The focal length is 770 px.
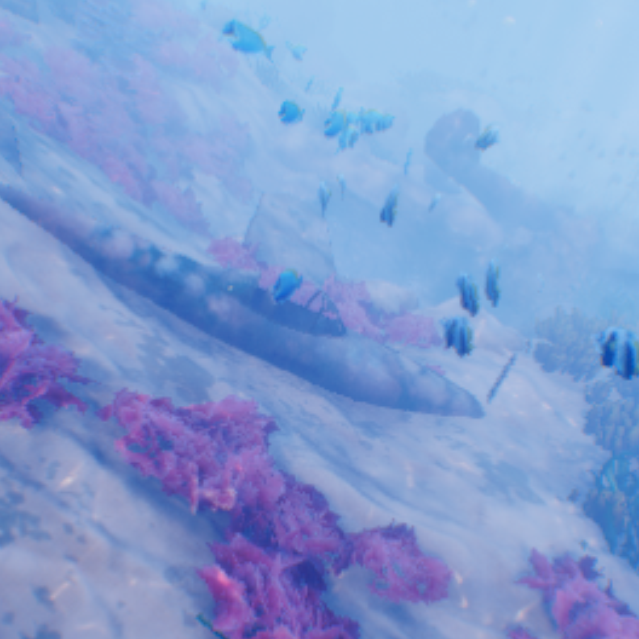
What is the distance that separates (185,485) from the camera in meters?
7.76

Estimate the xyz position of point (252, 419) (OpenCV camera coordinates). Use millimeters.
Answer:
(-769, 1198, 8803)

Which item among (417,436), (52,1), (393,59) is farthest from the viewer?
(393,59)

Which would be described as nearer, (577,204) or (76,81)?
(76,81)

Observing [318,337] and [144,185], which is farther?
[144,185]

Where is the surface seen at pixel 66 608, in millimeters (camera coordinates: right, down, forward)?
(-2066, 2382, 6066)

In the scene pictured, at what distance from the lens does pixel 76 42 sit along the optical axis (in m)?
20.3

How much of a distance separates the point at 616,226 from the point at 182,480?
2787 cm

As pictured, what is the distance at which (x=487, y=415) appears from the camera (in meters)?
13.4

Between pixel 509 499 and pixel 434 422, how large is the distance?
1.88 metres

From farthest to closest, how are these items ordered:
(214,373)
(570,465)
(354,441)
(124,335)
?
(570,465) → (354,441) → (214,373) → (124,335)

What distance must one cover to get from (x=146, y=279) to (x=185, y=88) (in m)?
14.2

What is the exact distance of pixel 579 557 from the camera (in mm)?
9513

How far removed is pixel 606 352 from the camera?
308 inches

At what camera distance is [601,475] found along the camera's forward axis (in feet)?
43.5

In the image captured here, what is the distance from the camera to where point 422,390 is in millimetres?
12675

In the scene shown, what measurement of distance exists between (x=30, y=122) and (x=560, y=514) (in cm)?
1118

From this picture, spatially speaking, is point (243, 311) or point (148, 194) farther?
point (148, 194)

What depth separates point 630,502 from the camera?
11.5m

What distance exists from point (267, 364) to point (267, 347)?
0.26 metres

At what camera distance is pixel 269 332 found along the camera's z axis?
11.4 m

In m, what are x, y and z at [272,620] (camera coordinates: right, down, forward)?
(-0.42, 2.69, 6.58)

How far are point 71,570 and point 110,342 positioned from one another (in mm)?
3440
